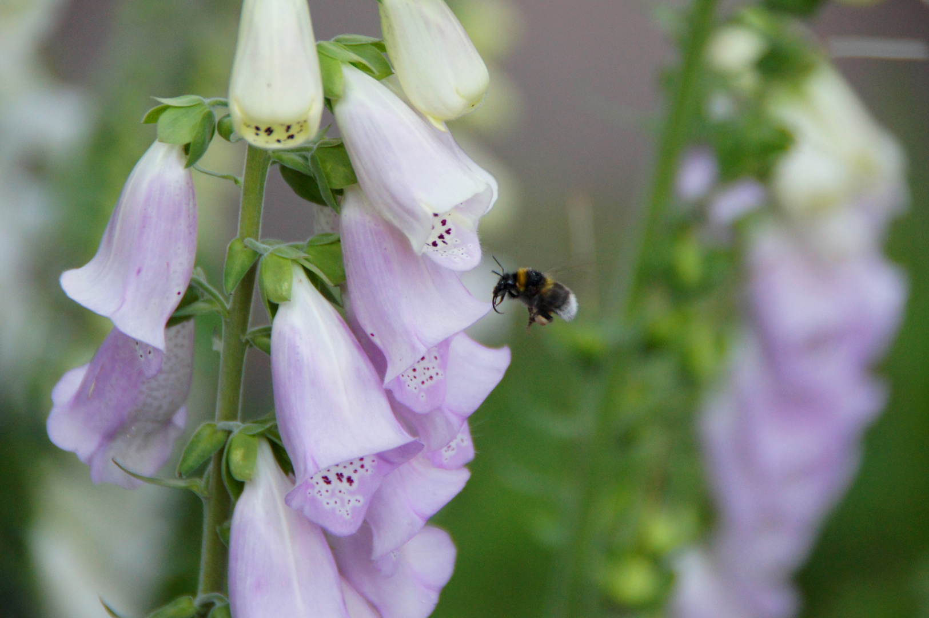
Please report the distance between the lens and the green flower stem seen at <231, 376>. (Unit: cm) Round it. 26 cm.
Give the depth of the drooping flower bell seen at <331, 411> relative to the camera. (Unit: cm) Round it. 25 cm.
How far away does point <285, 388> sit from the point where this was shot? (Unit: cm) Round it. 26 cm.
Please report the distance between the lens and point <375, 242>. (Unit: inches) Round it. 10 in.
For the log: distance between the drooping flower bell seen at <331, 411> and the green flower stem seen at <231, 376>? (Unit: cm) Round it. 2 cm.
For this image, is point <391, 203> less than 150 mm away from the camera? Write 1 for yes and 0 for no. 0
